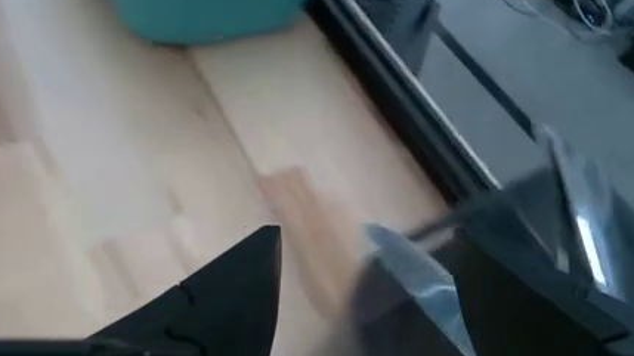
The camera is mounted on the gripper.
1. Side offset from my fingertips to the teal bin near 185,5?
Left by 3 inches.
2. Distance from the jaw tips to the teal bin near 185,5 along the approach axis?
7 inches.
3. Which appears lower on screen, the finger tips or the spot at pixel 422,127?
The finger tips.
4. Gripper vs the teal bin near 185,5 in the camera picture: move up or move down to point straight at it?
Up.
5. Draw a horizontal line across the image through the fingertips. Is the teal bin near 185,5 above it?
Yes.
